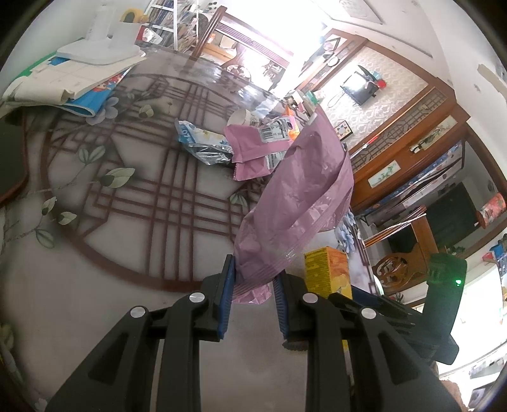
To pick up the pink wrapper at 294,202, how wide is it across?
0.034 metres
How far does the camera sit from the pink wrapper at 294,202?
0.089 metres
